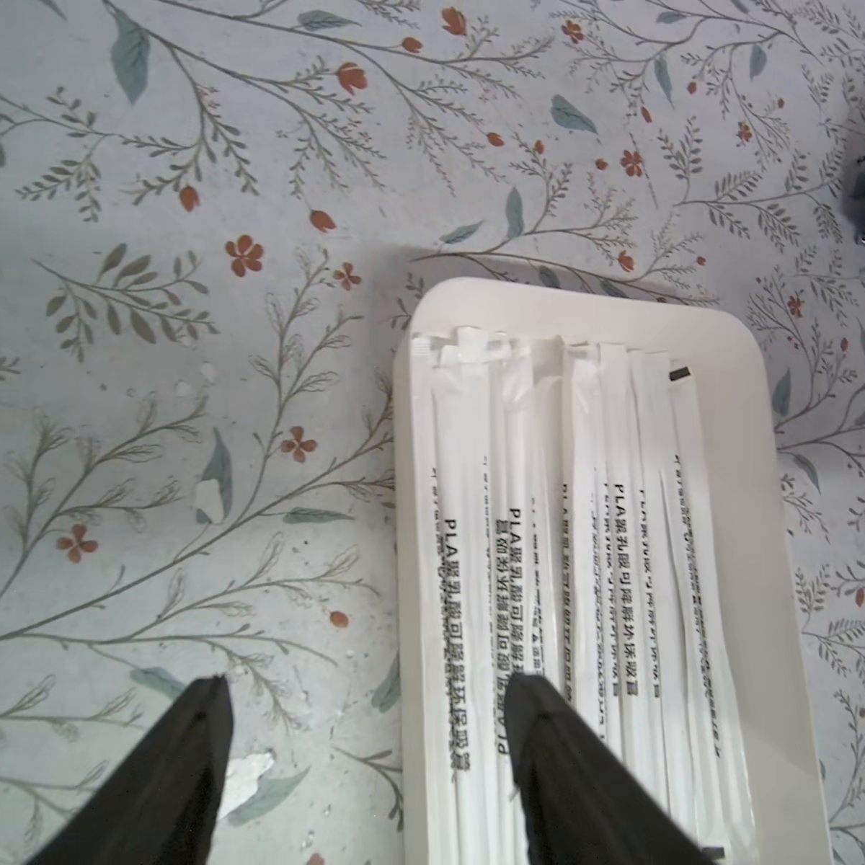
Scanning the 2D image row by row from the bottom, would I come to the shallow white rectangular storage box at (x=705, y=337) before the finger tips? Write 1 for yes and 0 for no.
0.
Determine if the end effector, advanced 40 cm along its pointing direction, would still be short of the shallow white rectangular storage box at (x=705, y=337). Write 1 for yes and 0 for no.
0
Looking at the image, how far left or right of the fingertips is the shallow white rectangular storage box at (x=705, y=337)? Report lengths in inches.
About 6.2 in right.
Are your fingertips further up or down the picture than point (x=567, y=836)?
The fingertips are further up in the picture.
